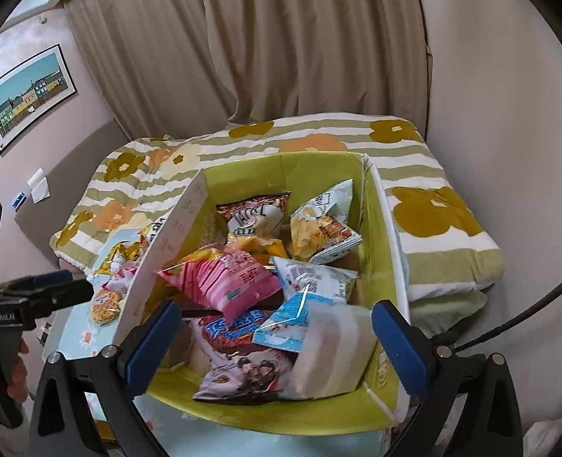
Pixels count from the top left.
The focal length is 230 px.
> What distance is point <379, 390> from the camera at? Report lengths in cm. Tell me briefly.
Point <379, 390> sits 14.1 cm from the camera.
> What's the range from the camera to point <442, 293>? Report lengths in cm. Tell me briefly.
Point <442, 293> sits 39.8 cm from the camera.
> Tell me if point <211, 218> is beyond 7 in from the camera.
Yes.
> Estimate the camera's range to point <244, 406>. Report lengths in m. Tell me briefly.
The z-distance from the camera to point <244, 406> is 0.153 m.
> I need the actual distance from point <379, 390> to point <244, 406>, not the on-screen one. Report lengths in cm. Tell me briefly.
The estimated distance from point <244, 406> to point <379, 390> is 11.6 cm.
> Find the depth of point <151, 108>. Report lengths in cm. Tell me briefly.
From the viewpoint of this photo, point <151, 108> is 139.6 cm away.
